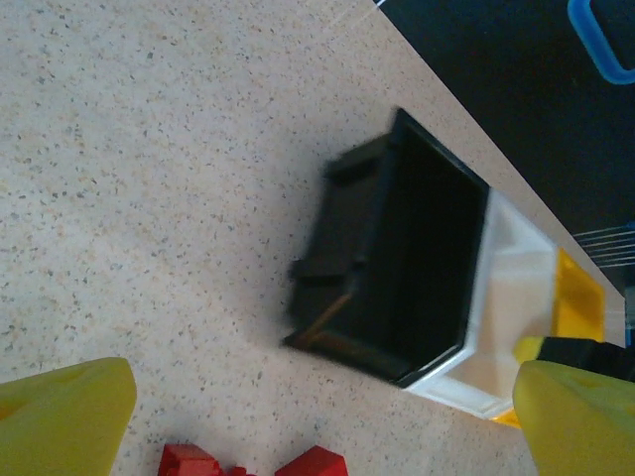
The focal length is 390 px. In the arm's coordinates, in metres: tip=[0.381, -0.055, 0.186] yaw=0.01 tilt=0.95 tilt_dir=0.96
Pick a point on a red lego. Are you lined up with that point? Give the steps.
Red lego: at (182, 460)
Going straight down, the gripper lands at: (137, 351)
Error right in the image ≈ 0.020 m
Error up in the image ≈ -0.055 m
Image right, in the arm's axes = (cos(yaw), sin(yaw)) = (cos(0.01), sin(0.01)) = (1.000, 0.010)
Image up, in the arm's axes = (-sin(yaw), cos(yaw)) = (-0.010, 1.000)
Move = error right × image right + error up × image up = 0.020 × (1.000, 0.010) + (-0.055) × (-0.010, 1.000) = (0.021, -0.055) m
Target = tip + move = (0.381, -0.055) + (0.021, -0.055) = (0.402, -0.110) m
Distance to move = √(0.021² + (-0.055)²) = 0.059 m
Lined up (within 0.02 m)? 0.059 ≥ 0.02, so no
